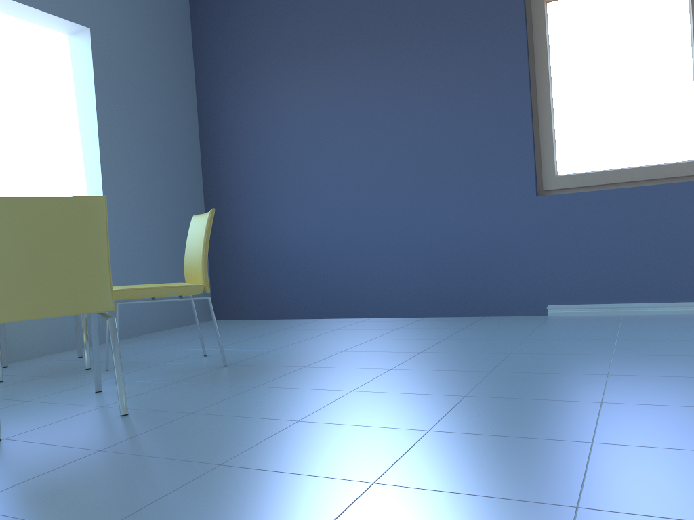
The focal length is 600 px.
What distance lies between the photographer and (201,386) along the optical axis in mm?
2257

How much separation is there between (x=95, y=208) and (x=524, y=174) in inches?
101

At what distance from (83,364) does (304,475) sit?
208cm

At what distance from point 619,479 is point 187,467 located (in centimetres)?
92

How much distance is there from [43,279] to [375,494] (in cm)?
123

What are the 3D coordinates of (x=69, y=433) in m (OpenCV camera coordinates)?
(-0.81, 0.50, 1.74)

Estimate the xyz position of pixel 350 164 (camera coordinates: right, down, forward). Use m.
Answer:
(0.02, -0.65, 4.10)

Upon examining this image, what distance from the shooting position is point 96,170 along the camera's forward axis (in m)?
3.80

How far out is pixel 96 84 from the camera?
149 inches

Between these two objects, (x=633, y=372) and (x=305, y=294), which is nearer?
(x=633, y=372)

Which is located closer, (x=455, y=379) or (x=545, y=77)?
(x=455, y=379)

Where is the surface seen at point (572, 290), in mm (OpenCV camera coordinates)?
(1316, 176, 3509)

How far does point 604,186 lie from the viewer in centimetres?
347

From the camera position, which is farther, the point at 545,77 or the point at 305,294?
the point at 305,294

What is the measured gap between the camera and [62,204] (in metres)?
1.80

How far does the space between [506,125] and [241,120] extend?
1957 mm

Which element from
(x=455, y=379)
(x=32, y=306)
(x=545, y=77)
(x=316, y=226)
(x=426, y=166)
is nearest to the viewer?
(x=32, y=306)

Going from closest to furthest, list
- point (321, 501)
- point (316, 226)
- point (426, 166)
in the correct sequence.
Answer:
point (321, 501), point (426, 166), point (316, 226)

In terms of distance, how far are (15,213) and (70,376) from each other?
116 cm

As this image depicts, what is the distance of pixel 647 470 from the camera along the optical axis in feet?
3.88

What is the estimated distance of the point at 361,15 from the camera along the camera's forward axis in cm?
401

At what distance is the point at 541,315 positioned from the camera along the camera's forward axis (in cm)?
359

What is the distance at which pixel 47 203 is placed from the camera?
1776mm
